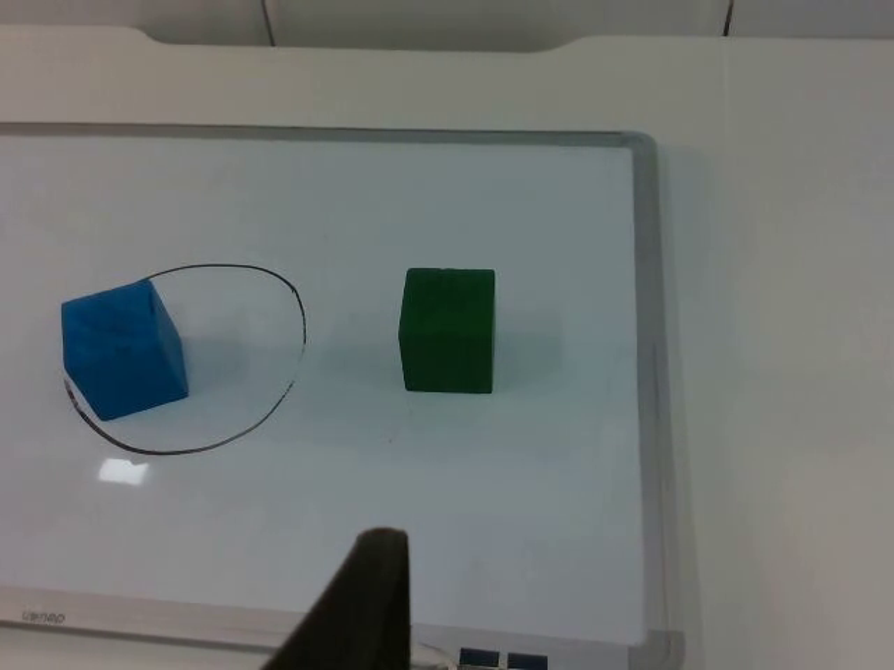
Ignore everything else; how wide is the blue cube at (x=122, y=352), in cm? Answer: About 6 centimeters.
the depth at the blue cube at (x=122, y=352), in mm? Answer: About 438 millimeters.
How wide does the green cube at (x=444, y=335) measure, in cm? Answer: About 5 centimeters.
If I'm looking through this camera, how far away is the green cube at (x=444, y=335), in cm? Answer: About 43 centimeters.
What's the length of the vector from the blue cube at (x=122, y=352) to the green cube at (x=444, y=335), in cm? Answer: About 17 centimeters.
